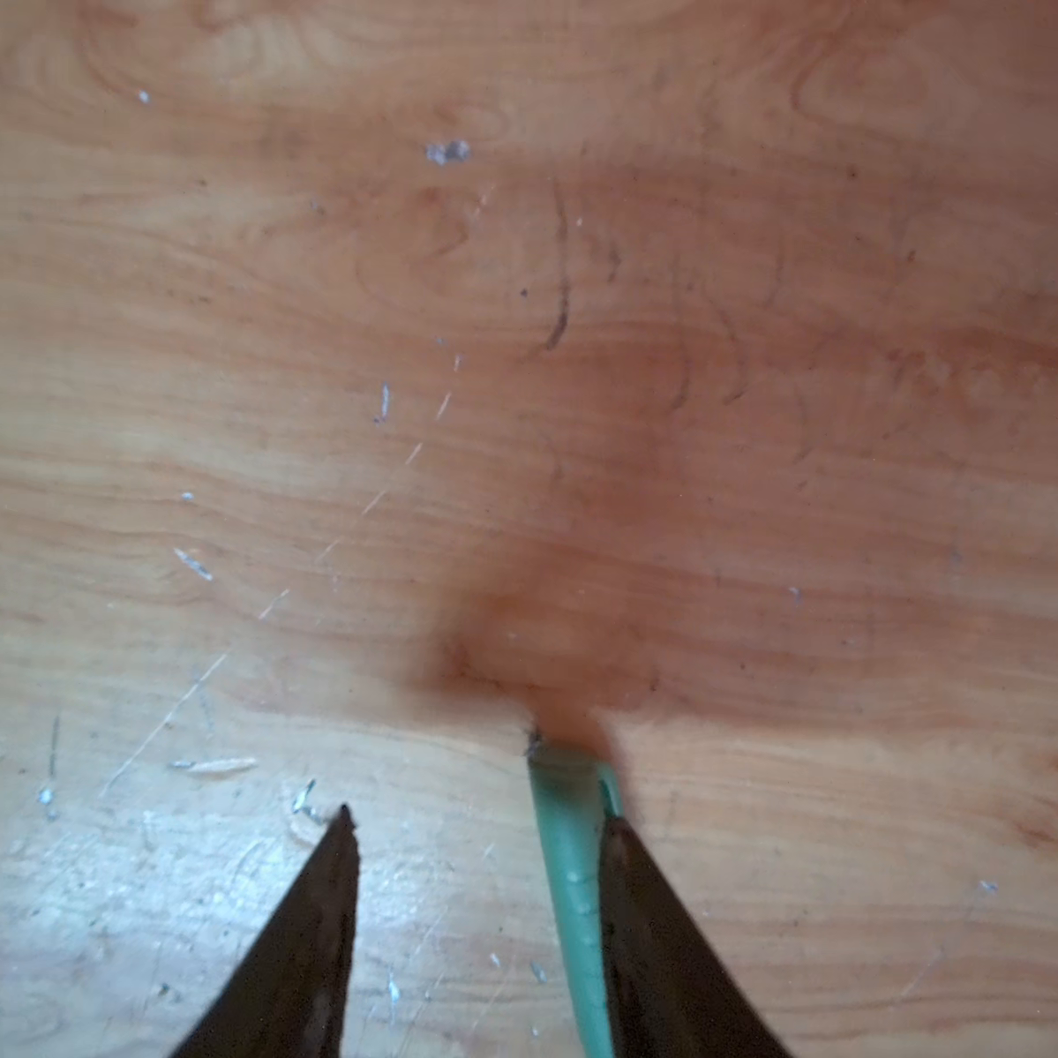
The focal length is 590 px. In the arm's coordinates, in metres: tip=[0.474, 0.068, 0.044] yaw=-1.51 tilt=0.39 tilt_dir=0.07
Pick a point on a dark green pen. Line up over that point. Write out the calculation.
Dark green pen: at (567, 854)
Going straight down, the gripper lands at: (472, 770)
Error right in the image ~ 0.018 m
Error up in the image ~ -0.012 m
Image right, in the arm's axes = (cos(yaw), sin(yaw)) = (cos(-1.51), sin(-1.51)) = (0.061, -0.998)
Image up, in the arm's axes = (-sin(yaw), cos(yaw)) = (0.998, 0.061)
Move = error right * image right + error up * image up = 0.018 * (0.061, -0.998) + (-0.012) * (0.998, 0.061) = (-0.011, -0.019) m
Goal = tip + move = (0.474, 0.068) + (-0.011, -0.019) = (0.463, 0.049) m
Distance to move = sqrt((-0.011)**2 + (-0.019)**2) = 0.022 m
Lined up before moving (within 0.02 m)? 0.022 >= 0.02, so no
